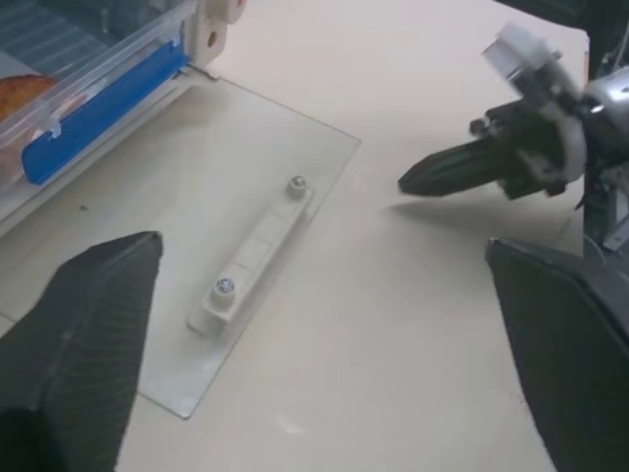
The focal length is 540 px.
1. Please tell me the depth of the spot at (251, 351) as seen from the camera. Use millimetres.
271 millimetres, roughly.
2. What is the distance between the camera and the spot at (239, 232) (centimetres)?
Roughly 32.1 centimetres.
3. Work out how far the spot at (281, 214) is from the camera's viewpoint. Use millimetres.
It's about 337 millimetres away.
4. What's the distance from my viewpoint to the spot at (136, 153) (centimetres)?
I'd estimate 34.6 centimetres.
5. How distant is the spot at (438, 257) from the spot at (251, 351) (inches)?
Just about 5.5 inches.
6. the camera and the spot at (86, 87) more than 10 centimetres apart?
yes
